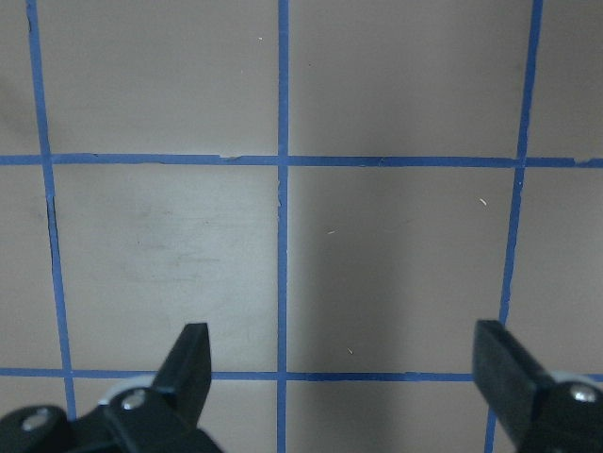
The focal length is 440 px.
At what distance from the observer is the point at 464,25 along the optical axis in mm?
414

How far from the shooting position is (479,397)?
1.620 ft

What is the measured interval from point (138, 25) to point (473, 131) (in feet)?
1.10

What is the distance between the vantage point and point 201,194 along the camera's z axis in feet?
1.47

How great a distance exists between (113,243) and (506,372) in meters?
0.42

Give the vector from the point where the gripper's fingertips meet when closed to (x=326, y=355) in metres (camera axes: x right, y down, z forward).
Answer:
(0.007, 0.104, 0.324)

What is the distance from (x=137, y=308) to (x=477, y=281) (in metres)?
0.36

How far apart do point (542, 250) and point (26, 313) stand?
551mm

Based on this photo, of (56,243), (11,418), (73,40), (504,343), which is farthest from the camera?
(56,243)

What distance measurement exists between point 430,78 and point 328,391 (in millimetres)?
346

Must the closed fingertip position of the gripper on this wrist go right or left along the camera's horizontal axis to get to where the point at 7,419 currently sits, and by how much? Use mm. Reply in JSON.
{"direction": "left", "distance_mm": 75}

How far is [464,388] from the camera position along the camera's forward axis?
0.49 meters

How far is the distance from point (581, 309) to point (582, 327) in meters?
0.02

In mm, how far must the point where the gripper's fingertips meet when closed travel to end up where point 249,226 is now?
306

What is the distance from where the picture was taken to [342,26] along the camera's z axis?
16.33 inches

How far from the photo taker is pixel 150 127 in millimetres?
433

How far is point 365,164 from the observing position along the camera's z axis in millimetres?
441

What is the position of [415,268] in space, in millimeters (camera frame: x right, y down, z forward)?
(111, 46, 463)

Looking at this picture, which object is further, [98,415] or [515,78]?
[515,78]

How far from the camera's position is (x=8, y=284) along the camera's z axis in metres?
0.47

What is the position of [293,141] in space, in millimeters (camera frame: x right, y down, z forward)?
(-15, -83, 436)

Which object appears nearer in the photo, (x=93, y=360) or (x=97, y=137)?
(x=97, y=137)

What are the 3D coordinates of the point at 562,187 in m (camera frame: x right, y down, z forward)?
(0.257, -0.038, 0.446)

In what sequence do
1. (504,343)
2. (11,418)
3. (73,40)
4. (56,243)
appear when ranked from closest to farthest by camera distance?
(11,418) → (504,343) → (73,40) → (56,243)

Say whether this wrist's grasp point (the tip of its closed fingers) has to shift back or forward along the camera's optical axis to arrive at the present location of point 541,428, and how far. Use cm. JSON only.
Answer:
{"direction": "back", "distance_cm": 7.7}

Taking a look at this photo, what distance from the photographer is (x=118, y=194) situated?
44.7 cm
